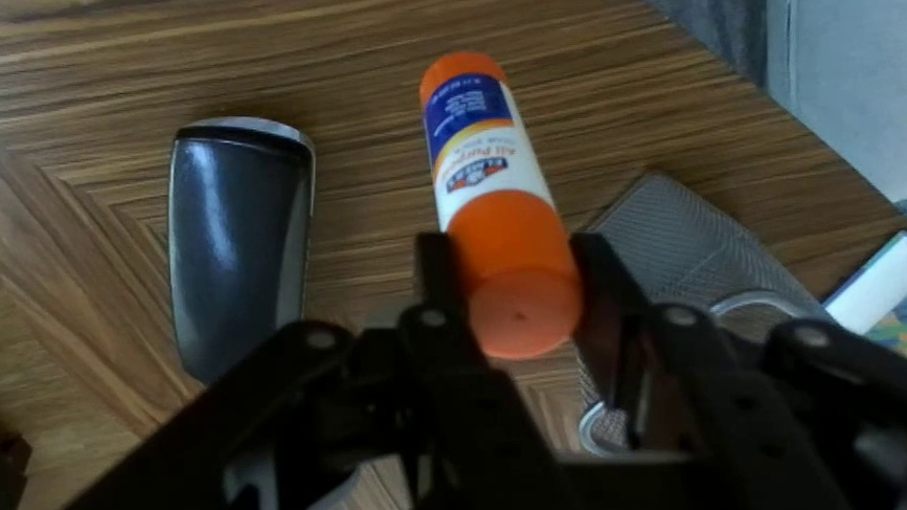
how wide would u say the glue stick at 500,222 is
0.026 m.
